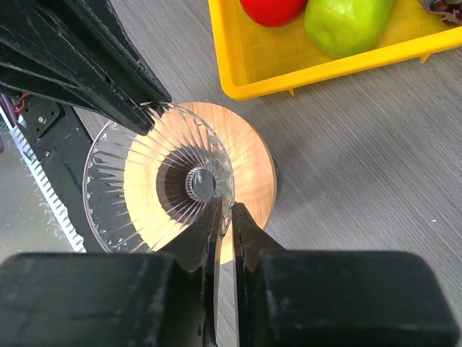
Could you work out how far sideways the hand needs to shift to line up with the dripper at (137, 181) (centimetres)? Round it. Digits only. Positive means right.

-7

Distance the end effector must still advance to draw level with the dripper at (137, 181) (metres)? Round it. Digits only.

0.04

